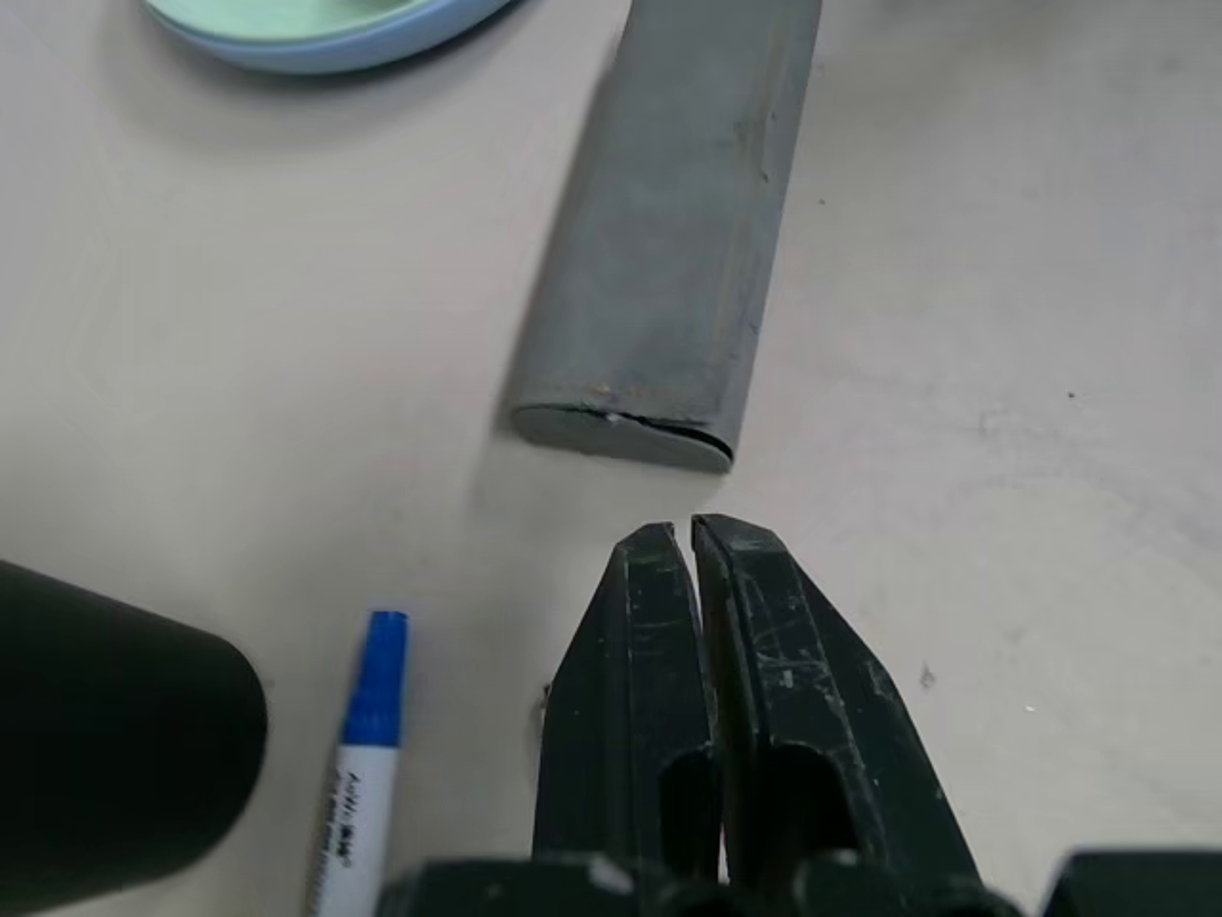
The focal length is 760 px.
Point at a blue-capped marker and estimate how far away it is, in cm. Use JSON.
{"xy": [346, 879], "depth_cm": 15.1}
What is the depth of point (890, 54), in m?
0.224
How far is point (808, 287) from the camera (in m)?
0.204
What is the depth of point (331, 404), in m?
0.218
